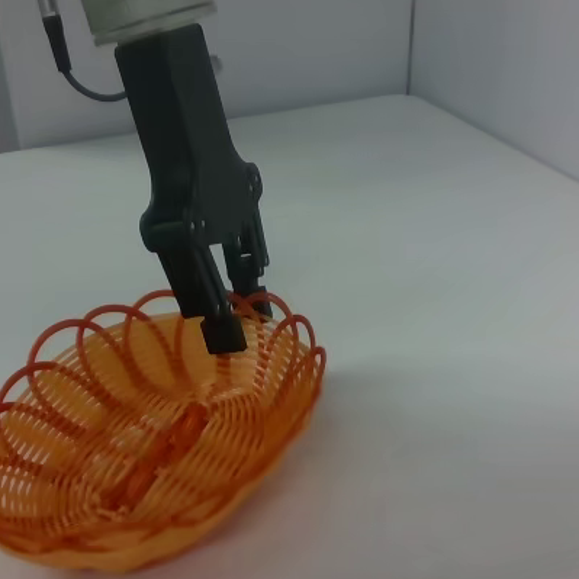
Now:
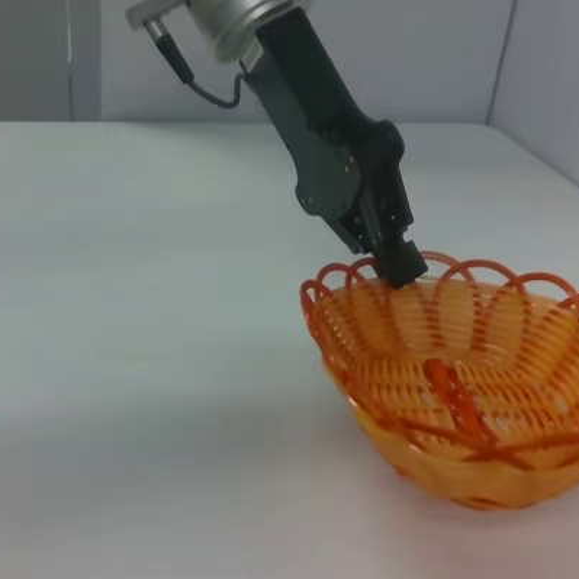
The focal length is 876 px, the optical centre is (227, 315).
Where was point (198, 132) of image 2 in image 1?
[117, 147]
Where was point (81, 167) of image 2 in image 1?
[1, 203]
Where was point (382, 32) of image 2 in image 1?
[287, 17]
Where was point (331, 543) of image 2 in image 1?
[294, 567]
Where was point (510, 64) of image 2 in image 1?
[420, 29]
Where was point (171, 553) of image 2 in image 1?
out of view
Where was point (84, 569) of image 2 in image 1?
out of view
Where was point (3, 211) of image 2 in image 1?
out of view
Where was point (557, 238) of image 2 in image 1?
[490, 201]
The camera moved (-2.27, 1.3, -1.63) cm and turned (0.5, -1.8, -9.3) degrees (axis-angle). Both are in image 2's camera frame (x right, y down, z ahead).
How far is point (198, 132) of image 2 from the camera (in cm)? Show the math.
Same point in image 1: (117, 147)
Lens distortion: small
Without the rotation = (117, 147) rotated by (-0.5, 1.8, 9.3) degrees = (173, 142)
Parallax in x = 173 - 198 = -25 px
Pixels from centre = 173 - 227 = -54 px
Depth = (focal length * move right - pixels from centre * move ahead) / parallax = (876 * (-2.27) - (-54) * (-1.63)) / (-25) = (-1988.52 - 88.02) / (-25) = -2076.54 / (-25) = 83.1 cm
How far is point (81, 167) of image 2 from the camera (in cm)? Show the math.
Same point in image 1: (1, 203)
Lens distortion: small
Without the rotation = (1, 203) rotated by (-0.5, 1.8, 9.3) degrees = (50, 179)
Parallax in x = 50 - 81 = -31 px
Pixels from centre = 50 - 227 = -177 px
Depth = (focal length * move right - pixels from centre * move ahead) / parallax = (876 * (-2.27) - (-177) * (-1.63)) / (-31) = (-1988.52 - 288.51) / (-31) = -2277.03 / (-31) = 73.5 cm
